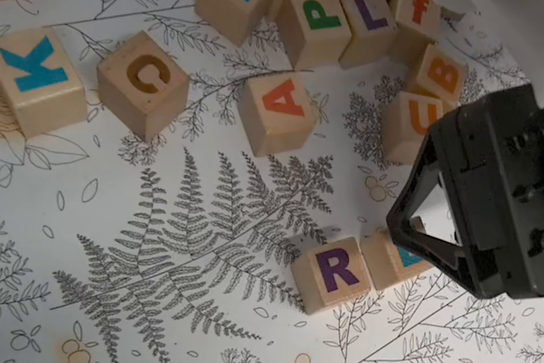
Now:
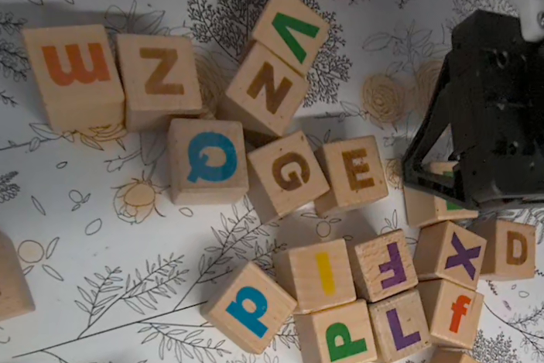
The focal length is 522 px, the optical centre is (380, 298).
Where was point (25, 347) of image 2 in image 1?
[52, 20]
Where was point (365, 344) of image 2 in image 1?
[339, 21]
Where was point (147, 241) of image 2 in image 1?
out of view
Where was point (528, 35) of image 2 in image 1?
moved
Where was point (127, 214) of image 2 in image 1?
out of view
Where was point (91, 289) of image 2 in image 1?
out of view
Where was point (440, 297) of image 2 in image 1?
out of view
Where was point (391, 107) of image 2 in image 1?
out of view
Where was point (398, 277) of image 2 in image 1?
out of view
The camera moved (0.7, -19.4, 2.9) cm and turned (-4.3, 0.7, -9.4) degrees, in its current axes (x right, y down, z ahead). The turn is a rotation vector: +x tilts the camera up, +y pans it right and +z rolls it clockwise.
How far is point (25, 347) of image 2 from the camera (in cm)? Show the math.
Same point in image 1: (52, 20)
Lens distortion: small, but non-square pixels can throw off triangulation
Depth by eye ≈ 21.9 cm
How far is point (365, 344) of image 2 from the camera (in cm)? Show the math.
Same point in image 1: (339, 21)
Lens distortion: small, but non-square pixels can throw off triangulation
Depth by eye ≈ 25.8 cm
